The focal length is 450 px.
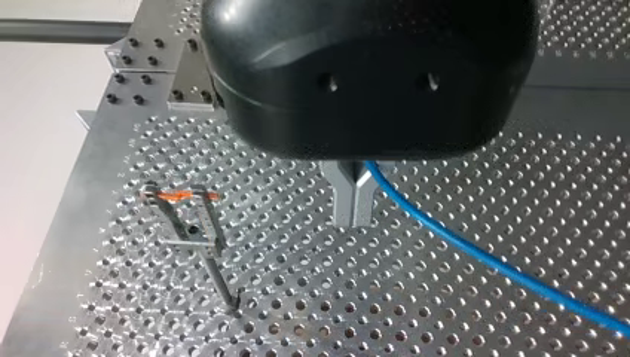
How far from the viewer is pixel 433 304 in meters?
0.369

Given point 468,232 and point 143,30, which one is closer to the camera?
point 468,232

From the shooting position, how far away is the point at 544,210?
0.418 m

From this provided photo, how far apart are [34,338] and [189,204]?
0.160 m

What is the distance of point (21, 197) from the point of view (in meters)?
0.428

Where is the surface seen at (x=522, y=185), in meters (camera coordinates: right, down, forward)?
(0.192, -0.007, 0.431)

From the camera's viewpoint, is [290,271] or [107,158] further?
[107,158]

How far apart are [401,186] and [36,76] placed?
0.459 meters

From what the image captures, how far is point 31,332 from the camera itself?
35.8 centimetres

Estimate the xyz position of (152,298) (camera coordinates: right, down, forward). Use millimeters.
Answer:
(-138, 87, 372)

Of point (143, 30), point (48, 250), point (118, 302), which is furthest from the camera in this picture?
point (143, 30)

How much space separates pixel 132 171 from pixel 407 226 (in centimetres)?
26.7

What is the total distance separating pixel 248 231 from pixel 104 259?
4.90 inches

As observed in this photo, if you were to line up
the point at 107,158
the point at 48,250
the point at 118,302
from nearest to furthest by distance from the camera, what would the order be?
the point at 118,302
the point at 48,250
the point at 107,158

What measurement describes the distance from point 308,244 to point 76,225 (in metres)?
0.210

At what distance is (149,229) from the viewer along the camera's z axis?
15.97 inches

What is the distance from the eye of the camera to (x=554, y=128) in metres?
0.467

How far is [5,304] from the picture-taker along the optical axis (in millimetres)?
370

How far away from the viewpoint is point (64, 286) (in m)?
0.378

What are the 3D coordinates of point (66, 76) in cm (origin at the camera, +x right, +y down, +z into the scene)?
(-30.8, -14.1, 54.9)

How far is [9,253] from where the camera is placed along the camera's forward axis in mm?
395

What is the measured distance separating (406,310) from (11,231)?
13.99 inches

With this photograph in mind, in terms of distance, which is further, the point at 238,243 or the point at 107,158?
the point at 107,158
